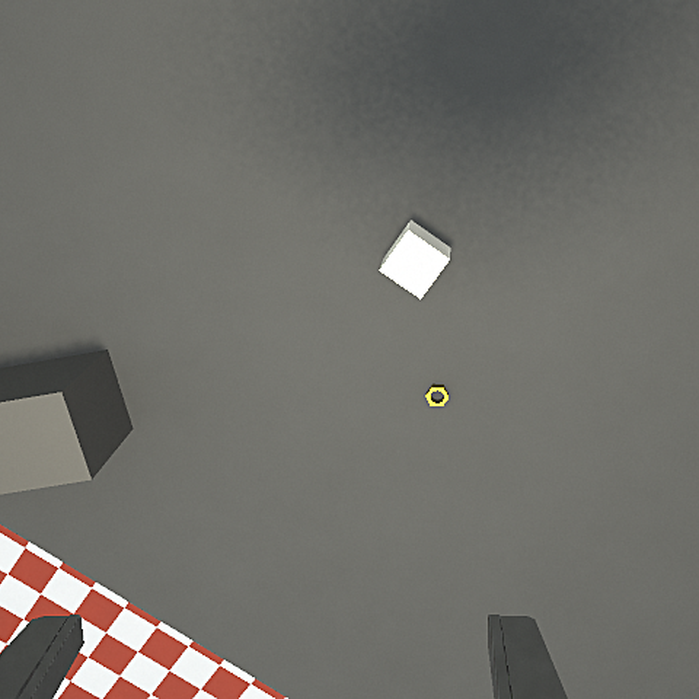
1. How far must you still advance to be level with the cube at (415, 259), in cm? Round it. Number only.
27
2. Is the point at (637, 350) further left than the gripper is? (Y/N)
N
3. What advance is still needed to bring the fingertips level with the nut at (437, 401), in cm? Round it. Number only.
29
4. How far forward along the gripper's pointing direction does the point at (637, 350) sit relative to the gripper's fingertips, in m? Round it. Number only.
0.29
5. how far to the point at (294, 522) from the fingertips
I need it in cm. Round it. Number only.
33
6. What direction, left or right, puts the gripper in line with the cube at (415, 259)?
right
